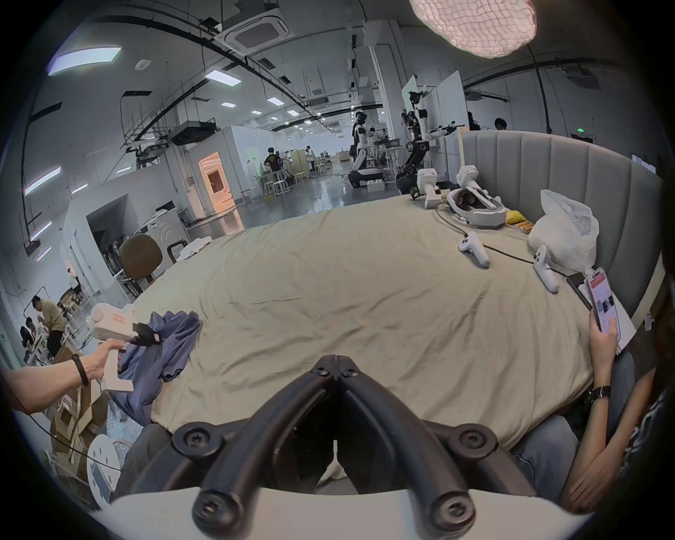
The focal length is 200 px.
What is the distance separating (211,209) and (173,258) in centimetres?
642.9

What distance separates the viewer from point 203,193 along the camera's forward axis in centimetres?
608.5

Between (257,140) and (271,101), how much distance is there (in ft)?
5.125

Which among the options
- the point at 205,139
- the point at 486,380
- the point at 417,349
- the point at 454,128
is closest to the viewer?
the point at 486,380

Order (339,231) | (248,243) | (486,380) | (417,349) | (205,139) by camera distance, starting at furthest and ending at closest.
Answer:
(205,139)
(248,243)
(339,231)
(417,349)
(486,380)

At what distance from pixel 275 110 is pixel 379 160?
16.065ft

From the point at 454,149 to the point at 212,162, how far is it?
756.1cm

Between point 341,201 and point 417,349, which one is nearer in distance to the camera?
point 417,349

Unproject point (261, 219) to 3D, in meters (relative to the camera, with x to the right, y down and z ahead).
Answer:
(-1.569, -1.048, 3.818)

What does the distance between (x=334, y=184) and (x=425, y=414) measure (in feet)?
17.335

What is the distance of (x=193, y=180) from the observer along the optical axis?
5811 millimetres

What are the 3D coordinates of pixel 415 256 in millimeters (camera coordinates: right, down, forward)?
(220, -39, 536)

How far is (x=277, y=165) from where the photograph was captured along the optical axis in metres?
5.998

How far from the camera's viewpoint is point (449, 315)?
0.341 m

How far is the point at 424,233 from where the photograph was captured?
0.639m

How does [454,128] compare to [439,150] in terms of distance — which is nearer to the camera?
[454,128]

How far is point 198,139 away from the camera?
194.43 inches

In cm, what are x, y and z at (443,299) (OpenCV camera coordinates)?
(22.4, 6.1, 38.0)

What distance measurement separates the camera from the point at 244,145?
572.1 cm

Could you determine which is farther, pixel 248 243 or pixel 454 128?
pixel 454 128

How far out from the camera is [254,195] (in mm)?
6172

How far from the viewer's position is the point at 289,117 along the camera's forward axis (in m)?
5.800

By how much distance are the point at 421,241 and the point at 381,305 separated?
30.7 centimetres
